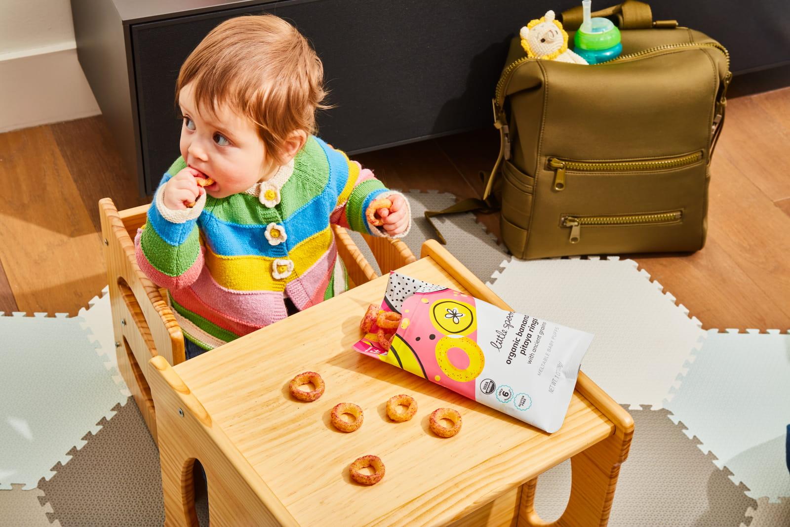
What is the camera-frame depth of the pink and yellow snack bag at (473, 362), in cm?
94.4
